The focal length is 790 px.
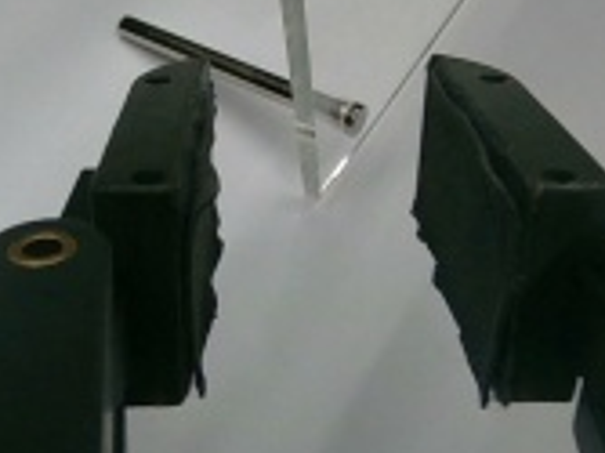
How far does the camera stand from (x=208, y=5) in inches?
8.32

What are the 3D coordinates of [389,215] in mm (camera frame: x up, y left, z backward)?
(3, -20, -188)

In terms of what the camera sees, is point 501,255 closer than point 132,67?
Yes

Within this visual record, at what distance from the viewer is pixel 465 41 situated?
216mm

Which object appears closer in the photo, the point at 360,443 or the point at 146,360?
the point at 146,360

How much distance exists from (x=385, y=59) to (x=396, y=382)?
0.285ft

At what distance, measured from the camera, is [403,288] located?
18.0cm

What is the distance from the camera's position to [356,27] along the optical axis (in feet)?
0.701

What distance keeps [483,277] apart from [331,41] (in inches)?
5.13

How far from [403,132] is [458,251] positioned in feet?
0.342

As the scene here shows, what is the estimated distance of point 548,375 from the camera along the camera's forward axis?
9.1 centimetres

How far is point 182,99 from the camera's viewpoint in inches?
3.90

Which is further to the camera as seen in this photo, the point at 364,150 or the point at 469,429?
the point at 364,150

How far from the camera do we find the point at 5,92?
19.1 centimetres

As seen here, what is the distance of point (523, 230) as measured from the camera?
83mm

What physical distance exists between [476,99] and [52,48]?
0.136 metres

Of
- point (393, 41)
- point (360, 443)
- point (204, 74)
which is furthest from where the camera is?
point (393, 41)

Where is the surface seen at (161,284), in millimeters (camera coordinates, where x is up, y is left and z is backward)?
(-6, 15, -84)

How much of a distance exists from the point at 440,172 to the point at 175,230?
39 mm

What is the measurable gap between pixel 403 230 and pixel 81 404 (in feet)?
0.443

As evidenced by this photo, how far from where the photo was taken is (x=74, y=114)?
0.626ft

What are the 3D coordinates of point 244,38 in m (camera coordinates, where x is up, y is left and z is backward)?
(0.051, 0.016, -0.208)

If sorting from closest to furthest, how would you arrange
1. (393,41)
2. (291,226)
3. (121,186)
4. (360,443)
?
(121,186) < (360,443) < (291,226) < (393,41)
